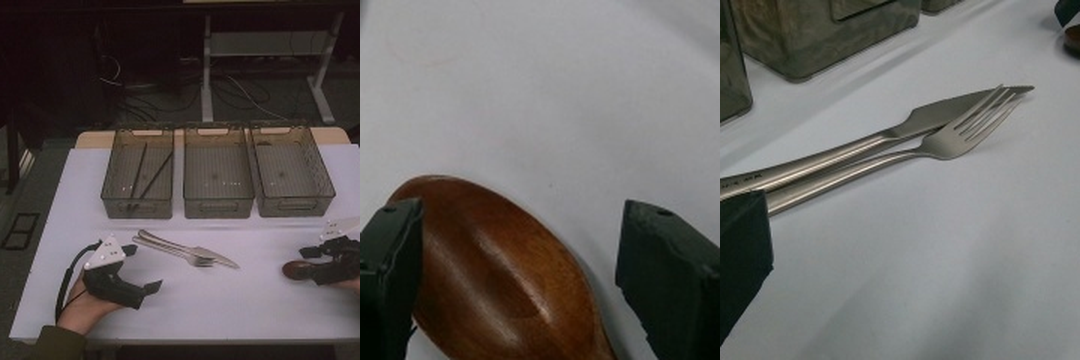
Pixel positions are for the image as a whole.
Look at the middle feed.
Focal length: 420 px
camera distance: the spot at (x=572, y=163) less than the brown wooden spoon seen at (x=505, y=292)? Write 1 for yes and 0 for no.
0
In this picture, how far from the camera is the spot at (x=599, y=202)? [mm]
Maybe 125 millimeters.
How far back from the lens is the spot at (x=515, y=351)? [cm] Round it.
I'd say 8 centimeters.
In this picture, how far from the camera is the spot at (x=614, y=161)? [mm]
Depth: 131 millimeters.
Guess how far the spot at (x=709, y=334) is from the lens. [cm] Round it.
7 centimeters, roughly.
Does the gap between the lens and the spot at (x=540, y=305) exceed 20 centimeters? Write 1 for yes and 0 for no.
0
